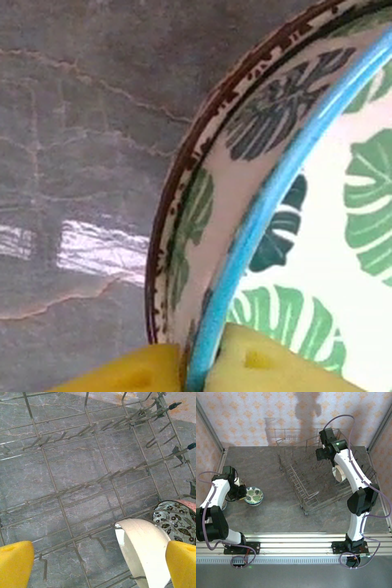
**Question:** How far does the camera sit from the point at (189, 321)?
(A) 82 millimetres
(B) 118 millimetres
**Answer:** A

**Question:** What's the additional depth of the point at (10, 389) compared with the point at (316, 241)?
(A) 48 millimetres
(B) 26 millimetres
(C) 7 millimetres
(D) 14 millimetres
**Answer:** A

**Question:** Judge whether the point at (43, 25) lies more than 300 millimetres away from the camera.
(A) Yes
(B) No
**Answer:** B

**Question:** Which is at less depth: the point at (31, 285) or the point at (192, 15)?
(A) the point at (192, 15)
(B) the point at (31, 285)
**Answer:** A

**Question:** Measure the point at (61, 119) to the point at (189, 321), straight line.
(A) 16 millimetres
(B) 96 millimetres
(C) 29 millimetres
(D) 53 millimetres
**Answer:** B

**Question:** Depth of the point at (61, 119) from the viewer?
(A) 165 millimetres
(B) 81 millimetres
(C) 39 millimetres
(D) 19 millimetres
**Answer:** A

**Question:** Find the real distance, not the image one, between the point at (316, 241) and the point at (192, 15).
(A) 128 millimetres
(B) 32 millimetres
(C) 64 millimetres
(D) 257 millimetres
**Answer:** C

